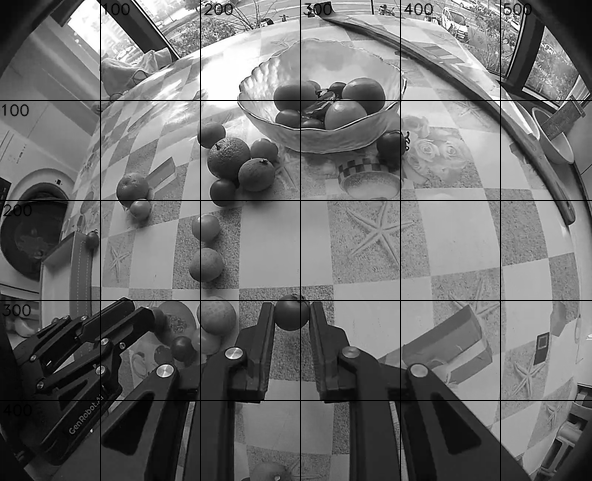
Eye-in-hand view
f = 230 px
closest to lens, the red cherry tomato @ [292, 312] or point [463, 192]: the red cherry tomato @ [292, 312]
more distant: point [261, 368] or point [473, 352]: point [473, 352]
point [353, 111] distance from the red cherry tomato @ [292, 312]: 0.136 meters
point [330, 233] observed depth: 0.151 meters
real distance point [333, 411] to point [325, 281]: 0.089 meters
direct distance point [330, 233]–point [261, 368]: 0.103 meters
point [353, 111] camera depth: 0.131 meters
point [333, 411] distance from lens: 0.122 meters
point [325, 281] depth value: 0.144 meters
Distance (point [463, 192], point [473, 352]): 0.117 meters
